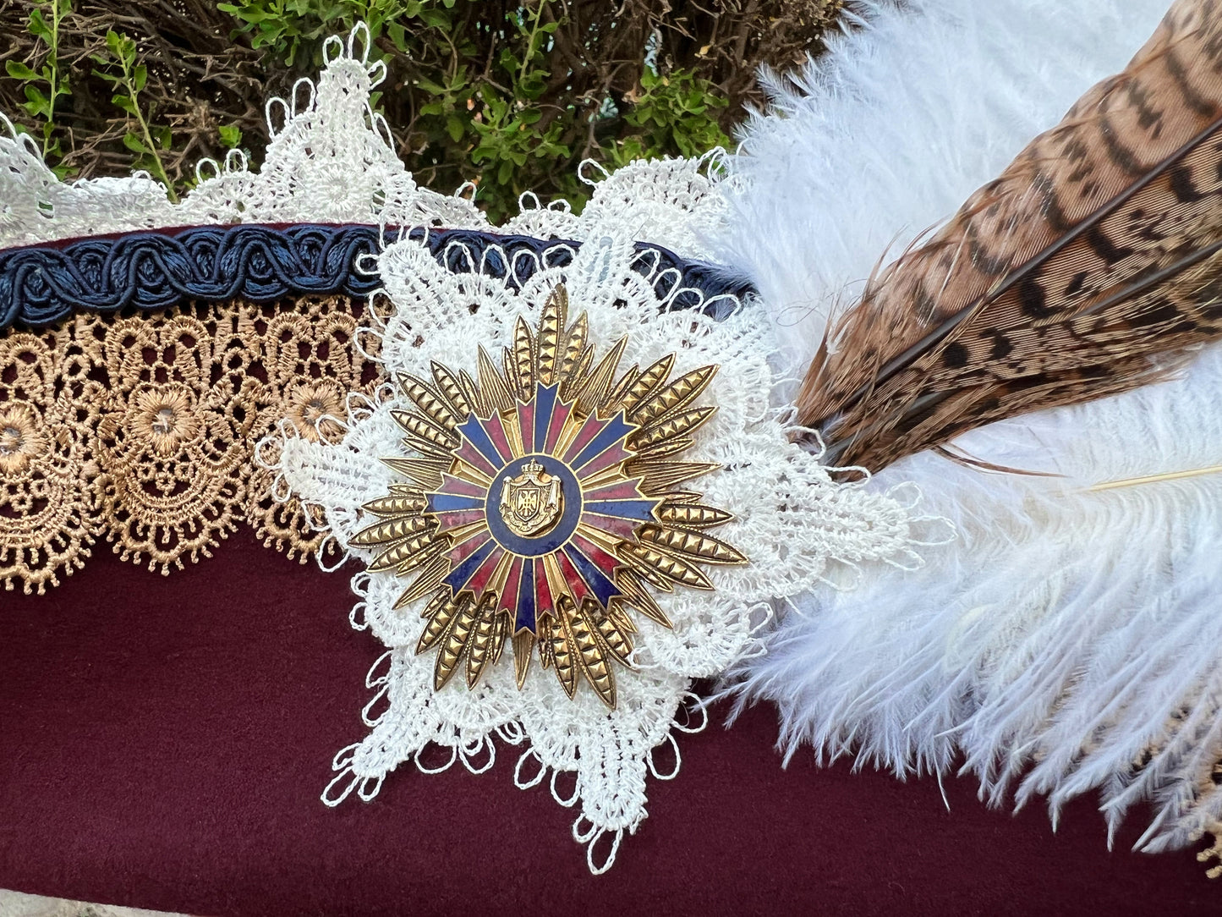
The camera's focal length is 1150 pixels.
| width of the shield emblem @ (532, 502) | 12 millimetres |
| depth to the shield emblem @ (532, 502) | 209 millimetres |
